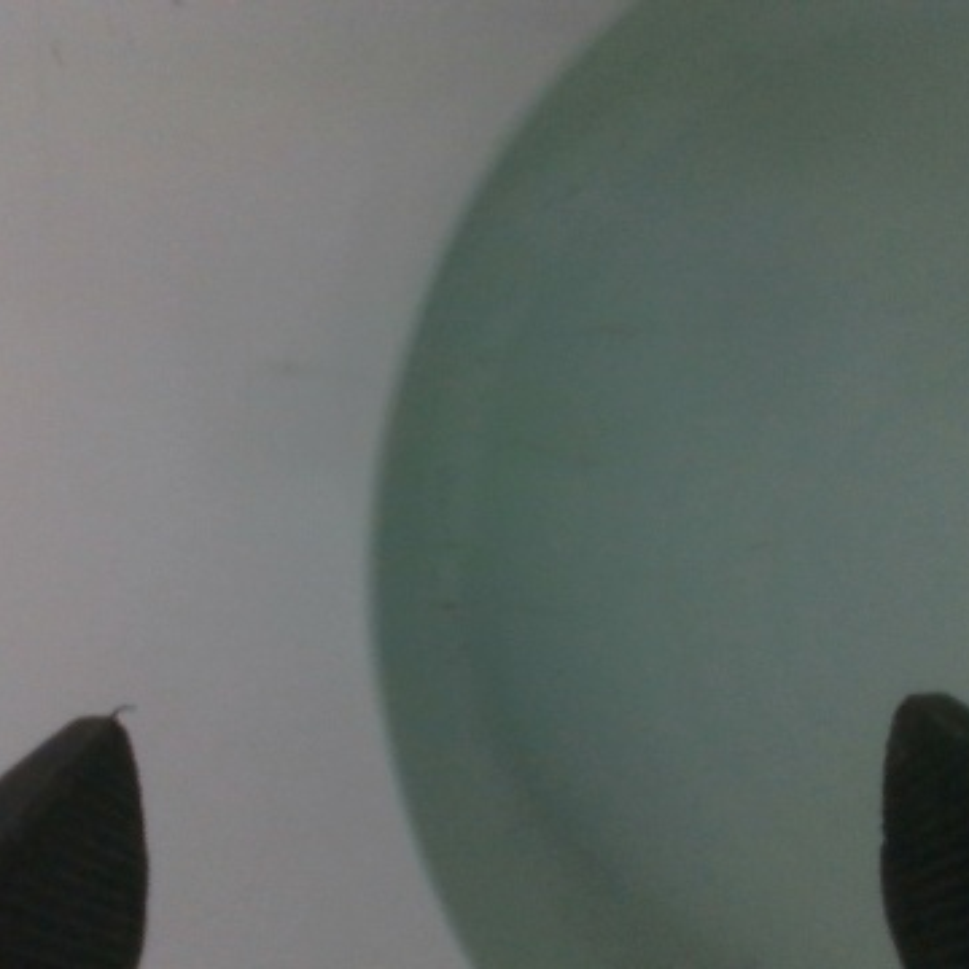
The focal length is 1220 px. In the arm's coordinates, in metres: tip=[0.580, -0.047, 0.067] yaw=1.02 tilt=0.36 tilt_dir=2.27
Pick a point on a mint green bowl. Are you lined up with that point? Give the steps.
Mint green bowl: at (862, 434)
Going straight down, the gripper lands at: (464, 677)
Offset right in the image ≈ 0.058 m
Offset up in the image ≈ 0.032 m
Image right, in the arm's axes = (cos(yaw), sin(yaw)) = (cos(1.02), sin(1.02)) = (0.523, 0.852)
Image up, in the arm's axes = (-sin(yaw), cos(yaw)) = (-0.852, 0.523)
Move = offset right * image right + offset up * image up = 0.058 * (0.523, 0.852) + 0.032 * (-0.852, 0.523) = (0.003, 0.066) m
Goal = tip + move = (0.580, -0.047) + (0.003, 0.066) = (0.583, 0.019) m
Length of the move = sqrt(0.003^2 + 0.066^2) = 0.066 m
Lined up (within 0.02 m)? 0.066 >= 0.02, so no
